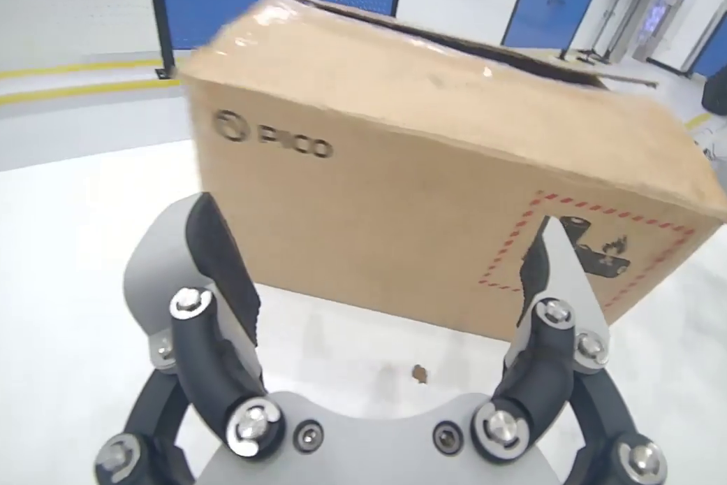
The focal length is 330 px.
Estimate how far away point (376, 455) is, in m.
0.060
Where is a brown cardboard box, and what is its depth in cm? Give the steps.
Pixel: (386, 168)
Edges: (192, 117), (697, 245)
Span in pixels = √((697 - 192)² + (245 - 117)²) = 521 px
Actual span ≈ 28.8 cm
Depth = focal length × actual span / span in pixels = 330 × 28.8 / 521 = 18.2 cm
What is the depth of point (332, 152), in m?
0.174
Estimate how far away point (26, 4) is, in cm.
131.1
